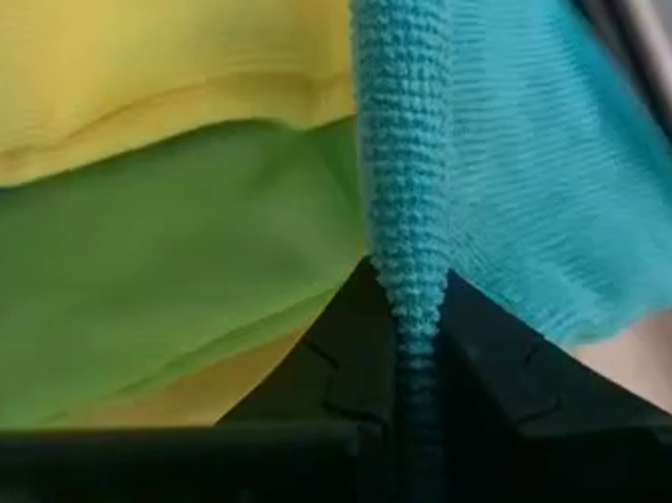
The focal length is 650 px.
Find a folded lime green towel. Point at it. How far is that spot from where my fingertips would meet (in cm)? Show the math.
Where the fingertips would meet: pixel (418, 288), depth ≈ 10.9 cm
Folded lime green towel: pixel (117, 277), depth ≈ 21.2 cm
Forward = object depth - fingertip depth = 21.2 - 10.9 = 10.3 cm
Right of the fingertips ≈ -8.8 cm
Down from the fingertips ≈ 1.4 cm
Total distance = √(forward² + right² + down²) = √(10.3² + (-8.8)² + 1.4²) = 13.6 cm
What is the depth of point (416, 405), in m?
0.083
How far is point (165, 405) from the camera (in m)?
0.206
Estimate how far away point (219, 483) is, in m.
0.035
